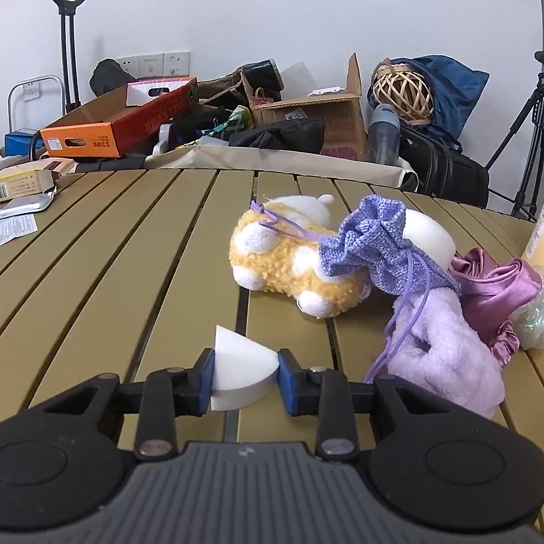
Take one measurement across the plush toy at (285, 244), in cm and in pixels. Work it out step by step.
Real span ~ 8.9 cm
Edges: (268, 201), (316, 317)
Span in pixels = sqrt((316 - 268)**2 + (317 - 201)**2) = 126 px
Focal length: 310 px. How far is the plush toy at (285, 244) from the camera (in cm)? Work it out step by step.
Depth = focal length * real span / span in pixels = 310 * 8.9 / 126 = 21.9 cm
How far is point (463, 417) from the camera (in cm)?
6.0
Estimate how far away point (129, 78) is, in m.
0.796
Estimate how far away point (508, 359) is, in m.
0.147
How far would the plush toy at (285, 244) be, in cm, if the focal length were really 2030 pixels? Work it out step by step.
Depth = focal length * real span / span in pixels = 2030 * 8.9 / 126 = 143.4 cm
